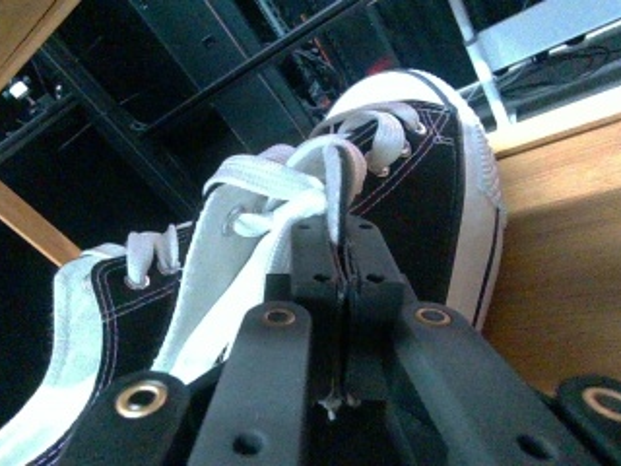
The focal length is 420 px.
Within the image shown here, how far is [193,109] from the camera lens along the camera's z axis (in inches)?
53.51

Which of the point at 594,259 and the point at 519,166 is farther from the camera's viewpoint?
the point at 519,166

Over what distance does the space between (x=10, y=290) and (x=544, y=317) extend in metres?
1.259

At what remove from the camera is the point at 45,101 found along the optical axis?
127.7 cm

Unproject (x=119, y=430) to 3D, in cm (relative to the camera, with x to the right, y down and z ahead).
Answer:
(-2.4, 2.5, 5.1)

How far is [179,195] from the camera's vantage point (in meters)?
1.444

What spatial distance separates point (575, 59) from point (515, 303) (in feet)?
5.641

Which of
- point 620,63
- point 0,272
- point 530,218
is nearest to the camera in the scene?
point 530,218

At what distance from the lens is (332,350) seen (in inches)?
3.19

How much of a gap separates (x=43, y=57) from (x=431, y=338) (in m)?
1.543

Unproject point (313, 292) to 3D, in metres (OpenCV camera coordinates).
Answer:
(0.000, 0.011, 0.079)

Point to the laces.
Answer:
(266, 208)

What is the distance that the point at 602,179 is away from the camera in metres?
0.168

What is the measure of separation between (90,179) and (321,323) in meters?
1.460

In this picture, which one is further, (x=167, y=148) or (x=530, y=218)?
(x=167, y=148)

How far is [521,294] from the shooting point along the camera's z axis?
153 millimetres

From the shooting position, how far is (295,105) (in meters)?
1.445

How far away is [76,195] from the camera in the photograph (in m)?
1.294
